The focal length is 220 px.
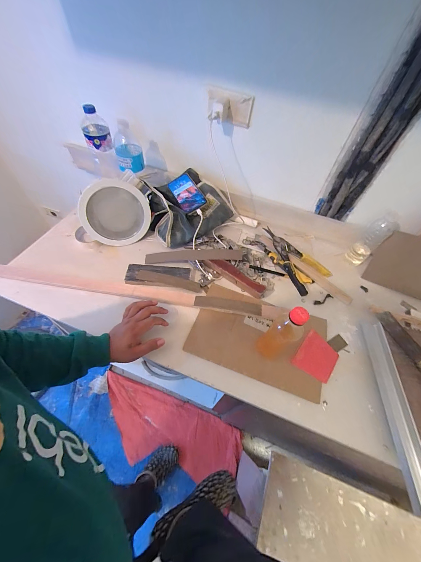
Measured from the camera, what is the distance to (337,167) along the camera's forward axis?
599 millimetres

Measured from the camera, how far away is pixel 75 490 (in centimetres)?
24.7

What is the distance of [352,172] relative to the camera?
0.58 meters

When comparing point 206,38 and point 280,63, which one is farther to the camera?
point 280,63

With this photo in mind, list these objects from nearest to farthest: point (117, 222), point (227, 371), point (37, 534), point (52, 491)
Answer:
point (37, 534), point (52, 491), point (227, 371), point (117, 222)

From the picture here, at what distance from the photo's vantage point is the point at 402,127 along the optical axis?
1.601 ft

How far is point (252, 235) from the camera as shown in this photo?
2.399 ft

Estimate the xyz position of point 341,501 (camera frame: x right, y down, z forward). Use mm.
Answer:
(400, 671, 669)

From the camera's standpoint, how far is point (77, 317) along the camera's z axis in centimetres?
53.7

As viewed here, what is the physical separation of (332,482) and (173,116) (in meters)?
1.23

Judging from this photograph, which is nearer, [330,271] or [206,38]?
[206,38]

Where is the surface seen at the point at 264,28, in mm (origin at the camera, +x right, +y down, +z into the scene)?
(96, -444, 388)

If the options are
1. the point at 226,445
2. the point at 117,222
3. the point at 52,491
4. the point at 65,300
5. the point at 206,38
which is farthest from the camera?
the point at 226,445

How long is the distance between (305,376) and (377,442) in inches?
6.59

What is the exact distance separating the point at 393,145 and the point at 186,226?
0.54m

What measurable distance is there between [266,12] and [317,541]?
3.963 feet

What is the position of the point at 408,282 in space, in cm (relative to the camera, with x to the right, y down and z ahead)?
(59.4, 0.4, 66.0)

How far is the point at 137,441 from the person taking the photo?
1108 millimetres

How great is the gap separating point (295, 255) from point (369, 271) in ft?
0.83

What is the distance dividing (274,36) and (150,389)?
55.60 inches

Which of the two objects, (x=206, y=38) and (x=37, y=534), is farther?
(x=206, y=38)

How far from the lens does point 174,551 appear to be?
1.777 ft

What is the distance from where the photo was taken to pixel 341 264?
0.68 metres
